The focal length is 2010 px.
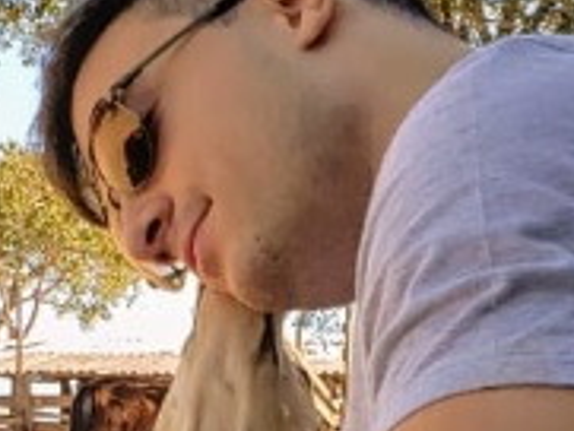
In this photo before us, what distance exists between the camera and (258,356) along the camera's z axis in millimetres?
2454

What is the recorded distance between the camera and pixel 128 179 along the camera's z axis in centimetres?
169

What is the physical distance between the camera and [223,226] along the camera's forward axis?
5.27 feet

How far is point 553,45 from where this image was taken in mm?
1272

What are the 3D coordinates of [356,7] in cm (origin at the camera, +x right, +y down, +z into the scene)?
(5, -16, 158)

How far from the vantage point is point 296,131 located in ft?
5.00

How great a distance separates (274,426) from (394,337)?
50.4 inches

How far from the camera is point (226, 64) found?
1599 millimetres

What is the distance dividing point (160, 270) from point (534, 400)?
91cm

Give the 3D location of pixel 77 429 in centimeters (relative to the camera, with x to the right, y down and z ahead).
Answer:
(-225, 230, 2145)

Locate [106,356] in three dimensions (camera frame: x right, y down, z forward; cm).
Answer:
(-343, 267, 3785)

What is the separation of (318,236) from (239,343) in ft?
2.95

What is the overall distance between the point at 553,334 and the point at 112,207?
2.66 feet

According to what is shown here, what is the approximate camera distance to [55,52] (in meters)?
1.83

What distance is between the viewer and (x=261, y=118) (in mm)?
1552

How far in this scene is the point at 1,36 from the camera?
2172cm

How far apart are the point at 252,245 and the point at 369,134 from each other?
0.49ft
